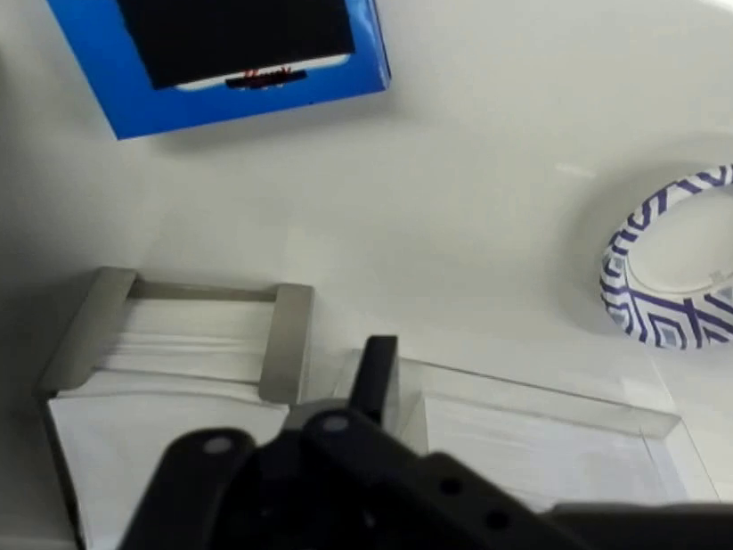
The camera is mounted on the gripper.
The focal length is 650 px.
range to the surface at (472, 332): 19.2 inches
more distant: the surface at (240, 78) or the surface at (461, 449): the surface at (461, 449)
range to the surface at (663, 483): 18.8 inches
nearest to cam (the surface at (535, 120)|the surface at (242, 280)): the surface at (535, 120)
spatial distance the surface at (663, 483) to the surface at (240, 78): 16.2 inches
the surface at (191, 211) depth from viewpoint: 16.9 inches
